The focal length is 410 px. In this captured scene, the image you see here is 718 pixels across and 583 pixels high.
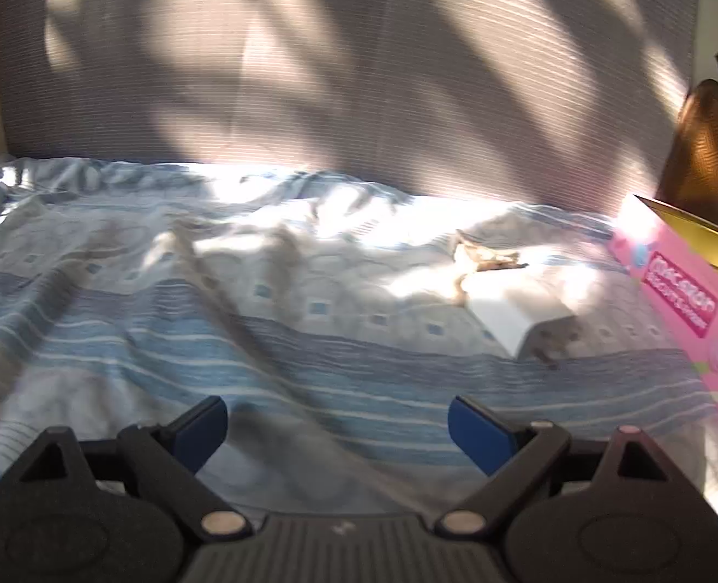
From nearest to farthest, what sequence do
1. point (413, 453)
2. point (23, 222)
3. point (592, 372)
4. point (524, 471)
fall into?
point (524, 471) < point (413, 453) < point (592, 372) < point (23, 222)

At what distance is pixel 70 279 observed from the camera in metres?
0.22

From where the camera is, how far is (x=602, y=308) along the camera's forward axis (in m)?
0.29

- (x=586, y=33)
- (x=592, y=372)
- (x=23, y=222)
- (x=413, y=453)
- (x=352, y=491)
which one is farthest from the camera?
(x=586, y=33)

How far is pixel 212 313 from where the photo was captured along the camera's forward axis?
0.641ft

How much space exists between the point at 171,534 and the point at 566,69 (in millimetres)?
453

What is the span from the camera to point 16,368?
14.9 cm

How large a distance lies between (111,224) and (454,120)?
325 millimetres

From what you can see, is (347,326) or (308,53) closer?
(347,326)

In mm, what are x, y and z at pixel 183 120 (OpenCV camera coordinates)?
(-170, -169, 347)

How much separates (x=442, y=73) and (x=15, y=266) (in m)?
0.40

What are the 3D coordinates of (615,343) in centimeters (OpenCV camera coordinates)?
(18.6, 3.5, 25.0)

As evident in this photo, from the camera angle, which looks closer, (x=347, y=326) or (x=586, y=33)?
(x=347, y=326)

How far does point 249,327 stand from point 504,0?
0.36 metres

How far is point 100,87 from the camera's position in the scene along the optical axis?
0.31 m

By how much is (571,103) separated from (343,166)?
251mm

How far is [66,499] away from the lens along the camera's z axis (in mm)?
51

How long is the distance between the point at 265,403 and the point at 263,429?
11 mm

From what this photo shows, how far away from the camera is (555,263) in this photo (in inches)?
13.51

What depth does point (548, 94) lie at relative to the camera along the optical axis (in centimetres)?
34.6

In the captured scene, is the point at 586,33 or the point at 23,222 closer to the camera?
the point at 23,222

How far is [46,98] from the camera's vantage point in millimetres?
299

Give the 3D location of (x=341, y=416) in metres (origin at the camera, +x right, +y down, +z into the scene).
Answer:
(-0.007, 0.055, 0.173)
